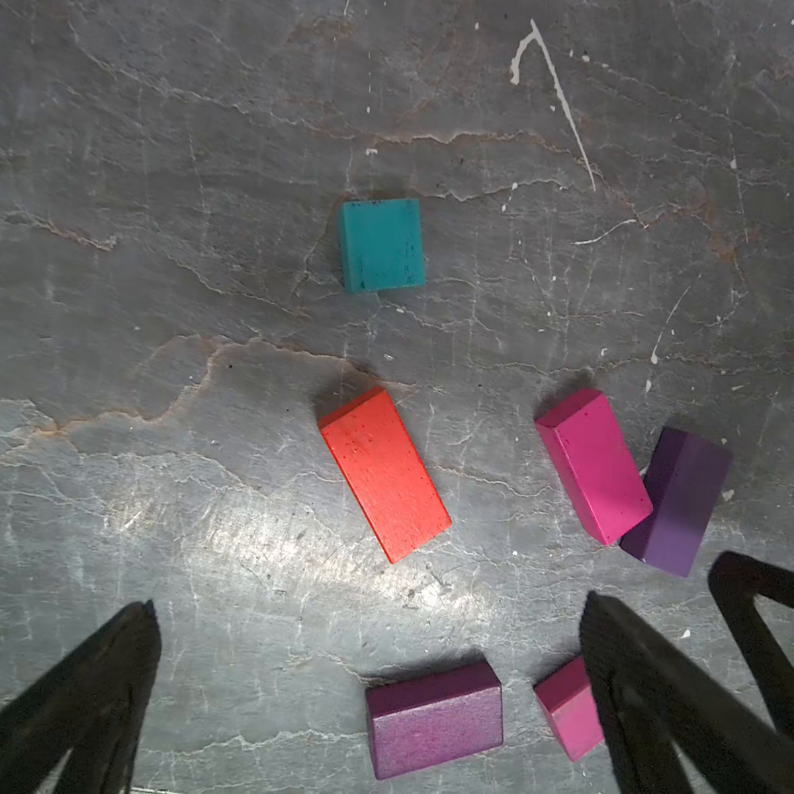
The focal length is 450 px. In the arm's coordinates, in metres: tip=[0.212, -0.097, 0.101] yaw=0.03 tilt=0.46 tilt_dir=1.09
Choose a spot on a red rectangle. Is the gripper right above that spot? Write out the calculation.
Red rectangle: pixel (384, 474)
Going straight down, the gripper lands at: (319, 494)
Gap right in the image ≈ 0.023 m
Gap up in the image ≈ 0.010 m
Image right, in the arm's axes = (cos(yaw), sin(yaw)) = (cos(0.03), sin(0.03)) = (1.000, 0.030)
Image up, in the arm's axes = (-sin(yaw), cos(yaw)) = (-0.030, 1.000)
Move = gap right · image right + gap up · image up = 0.023 · (1.000, 0.030) + 0.010 · (-0.030, 1.000) = (0.023, 0.011) m
Target = tip + move = (0.212, -0.097) + (0.023, 0.011) = (0.235, -0.086) m
Length of the move = √(0.023² + 0.011²) = 0.025 m
Lined up (within 0.02 m)? 0.025 ≥ 0.02, so no
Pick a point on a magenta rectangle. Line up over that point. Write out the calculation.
Magenta rectangle: pixel (593, 464)
Going straight down, the gripper lands at: (319, 494)
Gap right in the image ≈ 0.117 m
Gap up in the image ≈ 0.008 m
Image right, in the arm's axes = (cos(yaw), sin(yaw)) = (cos(0.03), sin(0.03)) = (1.000, 0.030)
Image up, in the arm's axes = (-sin(yaw), cos(yaw)) = (-0.030, 1.000)
Move = gap right · image right + gap up · image up = 0.117 · (1.000, 0.030) + 0.008 · (-0.030, 1.000) = (0.117, 0.012) m
Target = tip + move = (0.212, -0.097) + (0.117, 0.012) = (0.329, -0.085) m
Length of the move = √(0.117² + 0.012²) = 0.118 m
Lined up to begin with (within 0.02 m)? 0.118 ≥ 0.02, so no
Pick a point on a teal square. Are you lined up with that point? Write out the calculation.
Teal square: pixel (382, 243)
Going straight down, the gripper lands at: (319, 494)
Gap right in the image ≈ 0.023 m
Gap up in the image ≈ 0.092 m
Image right, in the arm's axes = (cos(yaw), sin(yaw)) = (cos(0.03), sin(0.03)) = (1.000, 0.030)
Image up, in the arm's axes = (-sin(yaw), cos(yaw)) = (-0.030, 1.000)
Move = gap right · image right + gap up · image up = 0.023 · (1.000, 0.030) + 0.092 · (-0.030, 1.000) = (0.020, 0.093) m
Target = tip + move = (0.212, -0.097) + (0.020, 0.093) = (0.232, -0.004) m
Length of the move = √(0.020² + 0.093²) = 0.095 m
Lined up (within 0.02 m)? 0.095 ≥ 0.02, so no
